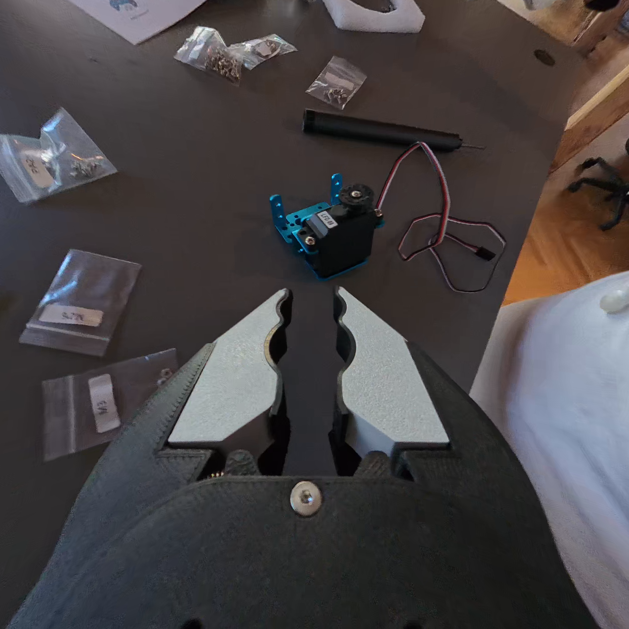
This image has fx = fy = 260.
| viewer distance to the blue metal bracket at (278, 212) | 19.4 centimeters |
| farthest of point (547, 14) and point (315, 583) | Point (547, 14) |
| point (244, 600) depth | 3.9 centimeters |
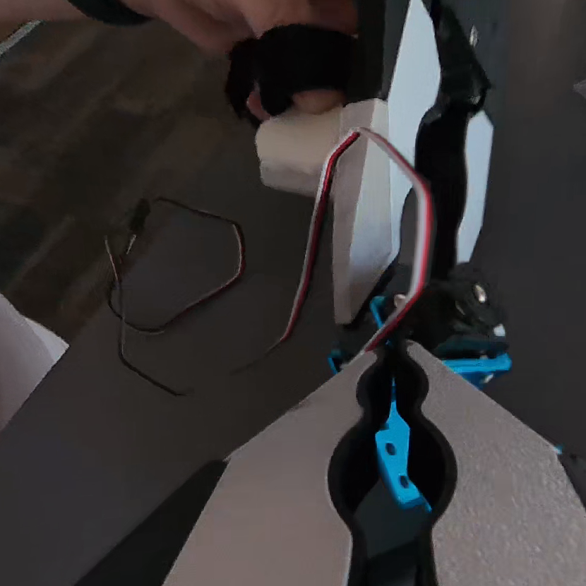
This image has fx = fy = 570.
| viewer distance to point (503, 348) | 15.6 centimeters |
| farthest of the servo at (463, 301) and point (451, 223) | Point (451, 223) |
| point (297, 37) depth | 19.8 centimeters |
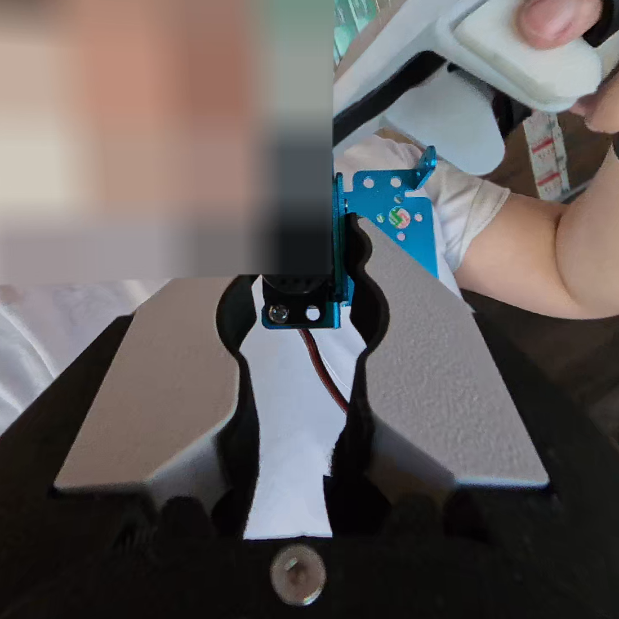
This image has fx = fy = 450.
| viewer distance to the bare forearm at (544, 245) | 36.9 centimeters |
| farthest of the black servo at (293, 293) and the blue metal bracket assembly at (400, 221) | The blue metal bracket assembly |
| point (553, 326) depth | 203.5 centimeters |
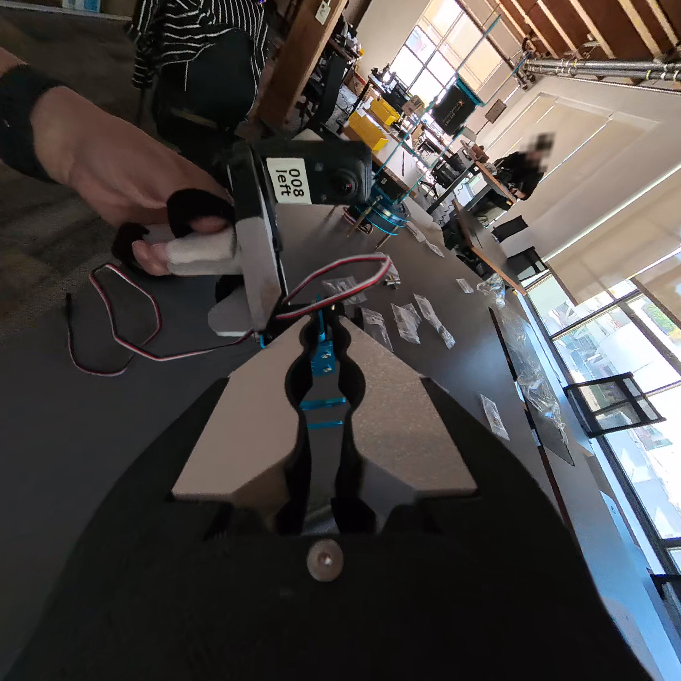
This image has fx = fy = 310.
| viewer distance to the round blue assembly at (385, 214) | 47.6 centimeters |
| farthest of point (112, 231) and the dark table at (81, 454) | Point (112, 231) |
| point (628, 200) depth | 406.5 centimeters |
